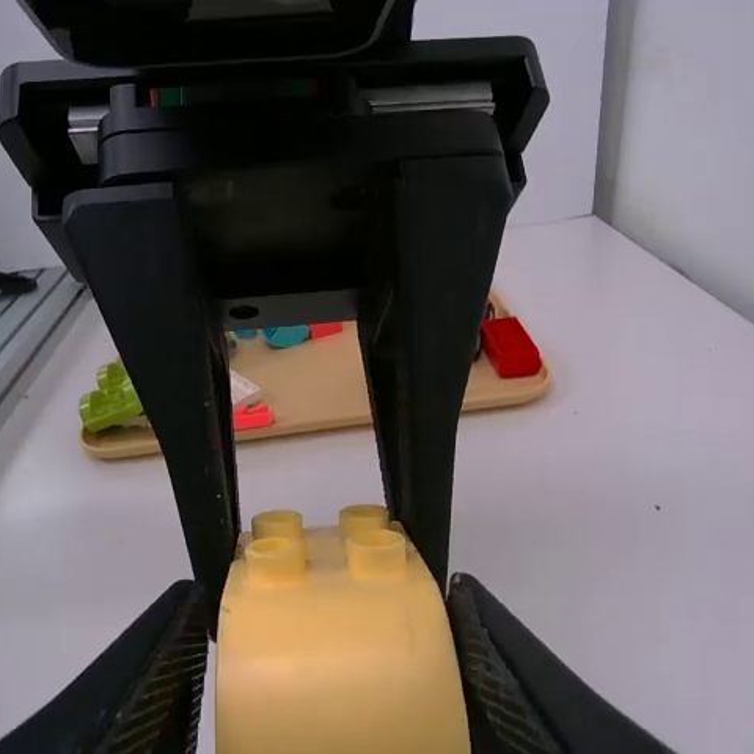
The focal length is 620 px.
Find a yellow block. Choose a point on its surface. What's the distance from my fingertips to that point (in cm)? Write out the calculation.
Where the fingertips would meet: pixel (323, 610), depth ≈ 9.5 cm
Yellow block: pixel (336, 658), depth ≈ 8.0 cm
Forward = object depth - fingertip depth = 8.0 - 9.5 = -1.5 cm
Right of the fingertips ≈ 0.2 cm
Down from the fingertips ≈ 0.1 cm
Distance = √(forward² + right² + down²) = √((-1.5)² + 0.2² + 0.1²) = 1.5 cm
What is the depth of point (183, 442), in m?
0.101
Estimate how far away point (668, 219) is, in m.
0.664
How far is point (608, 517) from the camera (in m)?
0.363
